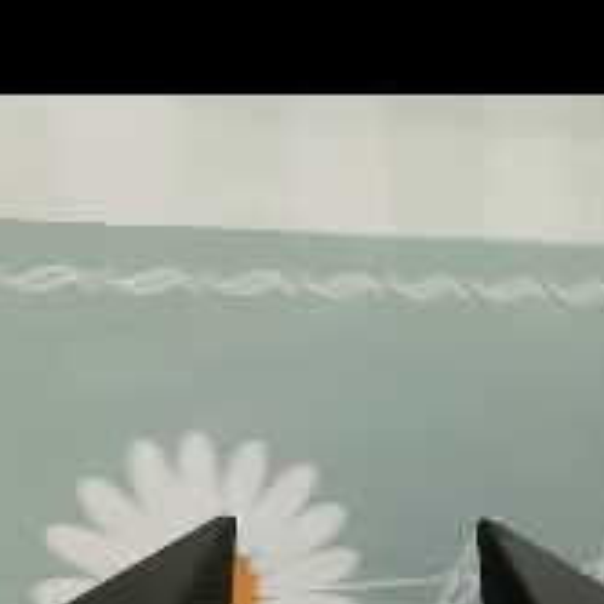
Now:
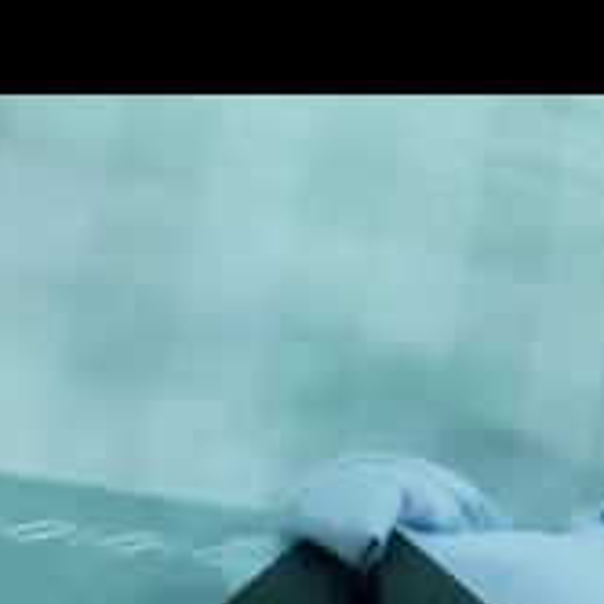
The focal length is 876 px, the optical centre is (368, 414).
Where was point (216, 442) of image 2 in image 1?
out of view
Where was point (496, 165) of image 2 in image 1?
out of view
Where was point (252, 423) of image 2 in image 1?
out of view
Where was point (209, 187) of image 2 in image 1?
out of view
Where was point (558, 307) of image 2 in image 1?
out of view
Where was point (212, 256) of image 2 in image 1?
out of view
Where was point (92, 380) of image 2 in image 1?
out of view
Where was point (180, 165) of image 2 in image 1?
out of view
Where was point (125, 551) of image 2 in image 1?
out of view
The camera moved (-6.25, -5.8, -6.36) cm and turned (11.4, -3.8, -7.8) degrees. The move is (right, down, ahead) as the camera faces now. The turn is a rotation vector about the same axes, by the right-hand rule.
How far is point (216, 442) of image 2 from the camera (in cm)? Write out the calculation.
Same point in image 1: out of view, so can't triangulate
Estimated depth ≈ 35.6 cm
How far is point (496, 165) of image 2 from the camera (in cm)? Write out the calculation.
Same point in image 1: out of view, so can't triangulate
Estimated depth ≈ 39.9 cm
